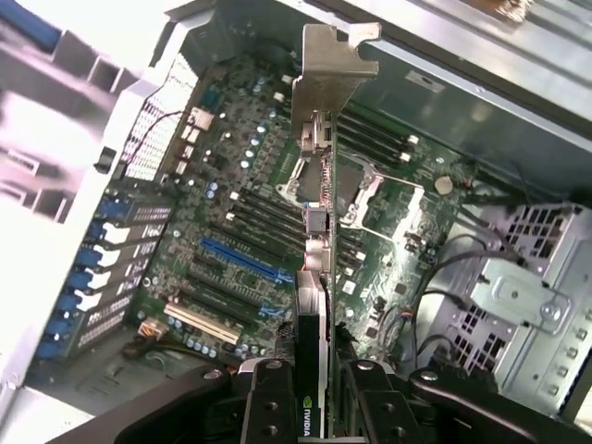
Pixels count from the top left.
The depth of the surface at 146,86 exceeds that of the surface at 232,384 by 157 mm.
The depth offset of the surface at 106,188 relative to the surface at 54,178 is -163 mm.
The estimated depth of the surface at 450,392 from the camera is 91 mm.
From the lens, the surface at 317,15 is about 247 mm away.
